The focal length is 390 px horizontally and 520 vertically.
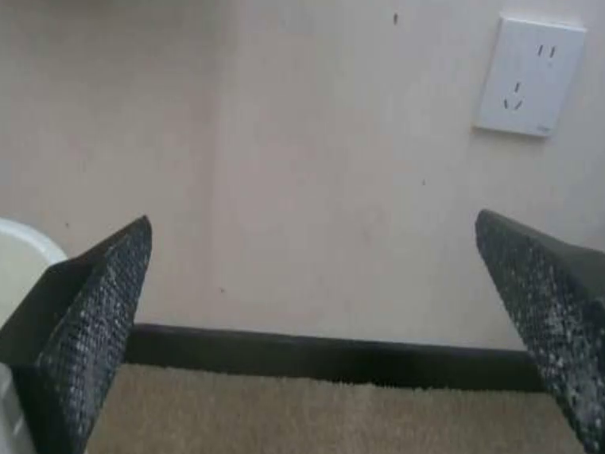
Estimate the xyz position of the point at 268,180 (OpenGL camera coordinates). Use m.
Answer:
(-0.041, 0.041, -0.459)

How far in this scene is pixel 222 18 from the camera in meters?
0.384

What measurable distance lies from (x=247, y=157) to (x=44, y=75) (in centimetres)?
22.8

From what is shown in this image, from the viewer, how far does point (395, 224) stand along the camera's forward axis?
488 millimetres

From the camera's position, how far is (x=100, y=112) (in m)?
0.417

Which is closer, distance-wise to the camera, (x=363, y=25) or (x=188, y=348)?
(x=363, y=25)

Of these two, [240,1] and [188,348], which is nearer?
[240,1]

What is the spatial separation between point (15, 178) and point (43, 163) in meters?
0.042

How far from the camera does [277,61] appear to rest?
401 millimetres

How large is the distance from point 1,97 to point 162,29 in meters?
0.194

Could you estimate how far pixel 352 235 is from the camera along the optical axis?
491mm

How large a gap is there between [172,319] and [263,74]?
291mm

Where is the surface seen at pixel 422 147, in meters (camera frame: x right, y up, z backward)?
(0.136, 0.068, -0.448)

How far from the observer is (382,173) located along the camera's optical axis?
458mm

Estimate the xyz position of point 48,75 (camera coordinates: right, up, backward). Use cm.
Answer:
(-27.4, 12.3, -39.5)

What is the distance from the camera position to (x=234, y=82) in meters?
0.412

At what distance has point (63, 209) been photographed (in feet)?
1.515

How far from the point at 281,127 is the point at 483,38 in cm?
22.0

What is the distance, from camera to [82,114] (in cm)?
41.6

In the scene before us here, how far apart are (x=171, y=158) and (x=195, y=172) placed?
0.031m
